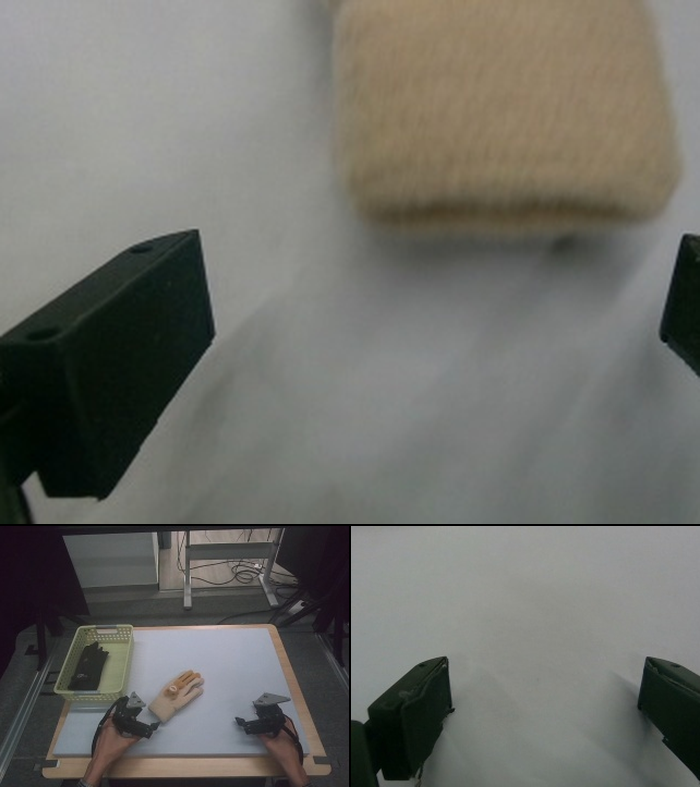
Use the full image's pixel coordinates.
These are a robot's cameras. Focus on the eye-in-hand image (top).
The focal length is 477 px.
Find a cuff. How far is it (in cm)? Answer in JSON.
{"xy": [506, 114], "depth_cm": 9.2}
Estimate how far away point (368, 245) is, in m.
0.123
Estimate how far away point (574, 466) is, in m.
0.104
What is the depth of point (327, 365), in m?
0.111
